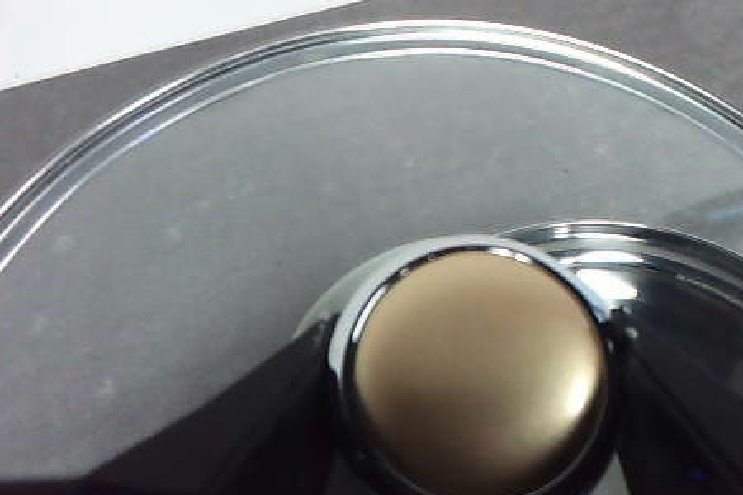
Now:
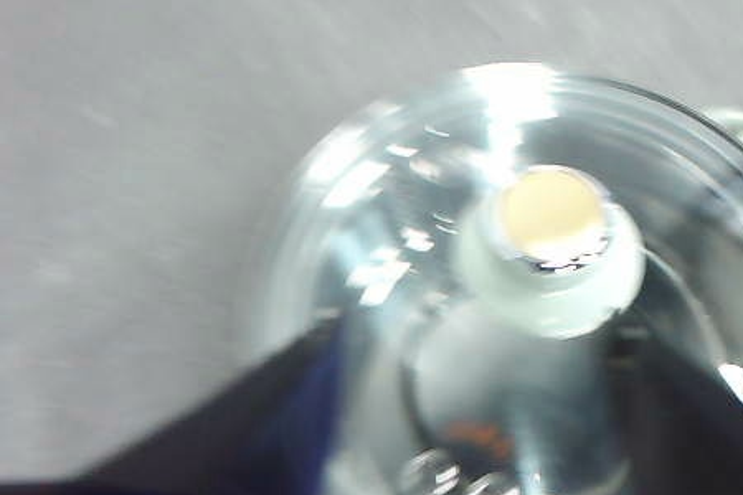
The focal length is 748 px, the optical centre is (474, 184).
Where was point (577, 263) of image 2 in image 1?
hidden
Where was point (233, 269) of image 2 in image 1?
hidden
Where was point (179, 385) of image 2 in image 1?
out of view
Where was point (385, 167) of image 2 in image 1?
hidden
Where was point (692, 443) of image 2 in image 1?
on the gripper
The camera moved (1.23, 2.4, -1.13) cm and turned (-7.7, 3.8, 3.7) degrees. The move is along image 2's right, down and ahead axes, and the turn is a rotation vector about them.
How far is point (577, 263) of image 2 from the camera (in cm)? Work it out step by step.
In image 1: hidden, so can't triangulate
Depth by eye: about 26.6 cm
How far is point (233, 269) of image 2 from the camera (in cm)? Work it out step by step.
In image 1: hidden, so can't triangulate
Depth by eye: about 47.5 cm
